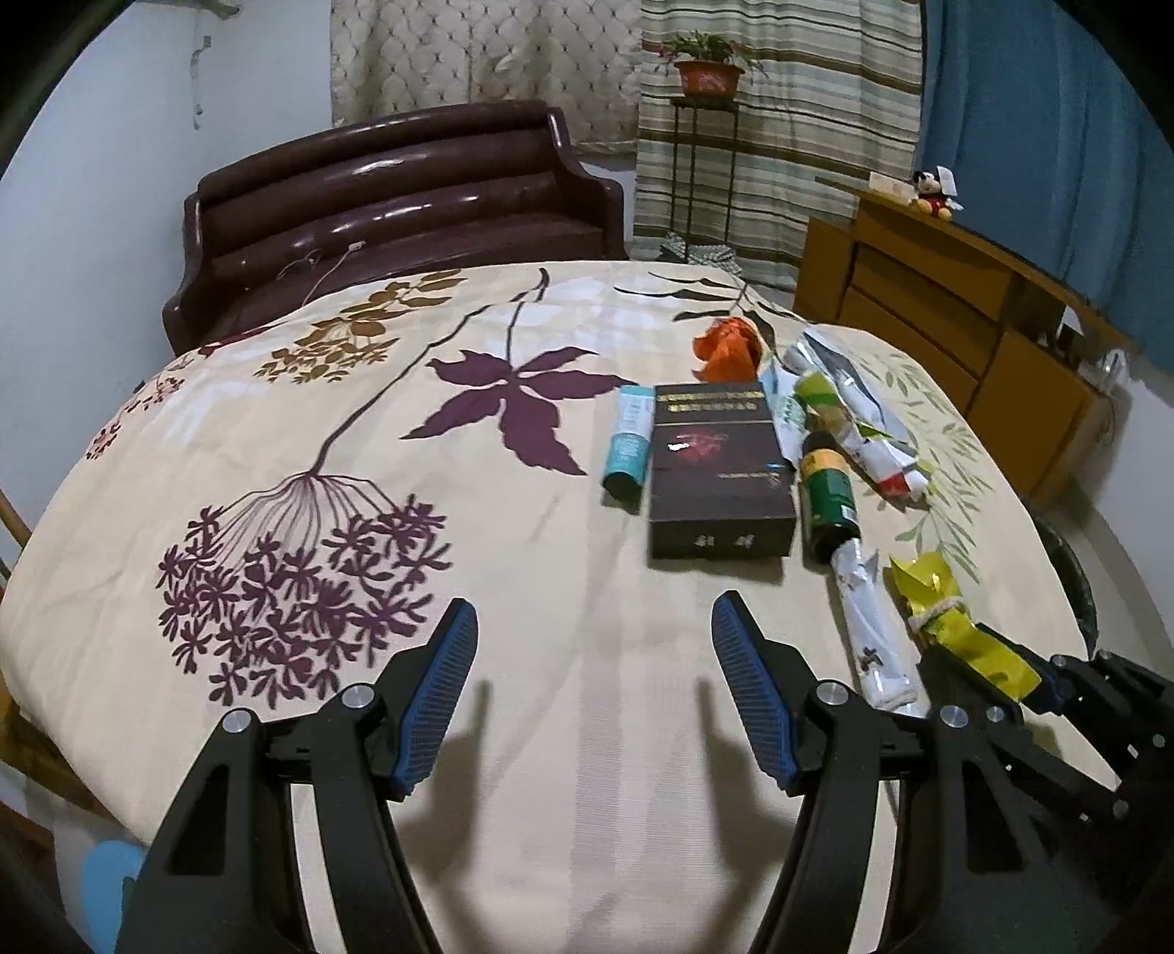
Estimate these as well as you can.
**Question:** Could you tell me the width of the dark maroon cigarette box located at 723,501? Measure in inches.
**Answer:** Side to side, the width of the dark maroon cigarette box located at 723,501 is about 2.3 in.

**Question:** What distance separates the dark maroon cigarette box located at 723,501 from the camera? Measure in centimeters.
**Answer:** The camera is separated from the dark maroon cigarette box located at 723,501 by 16.4 cm.

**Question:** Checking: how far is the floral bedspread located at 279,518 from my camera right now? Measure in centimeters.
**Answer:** The distance between the lens and the floral bedspread located at 279,518 is 18.3 cm.

